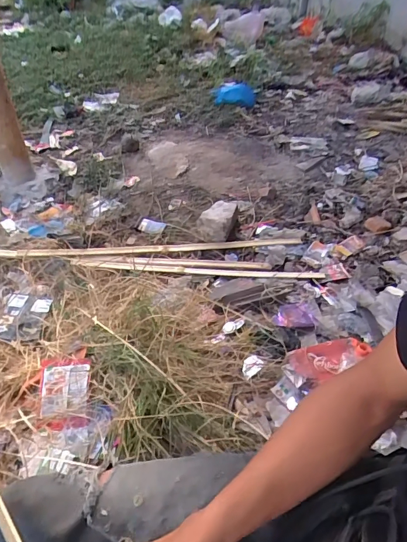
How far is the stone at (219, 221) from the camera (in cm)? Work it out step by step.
Opposite edges: (218, 201), (218, 242)
Real size: about 14.1 cm
Apparent size = 242 - 201 = 41 px
Focal length: about 400 px
Distance = focal length * real size / apparent size = 400 * 14.1 / 41 = 137.6 cm
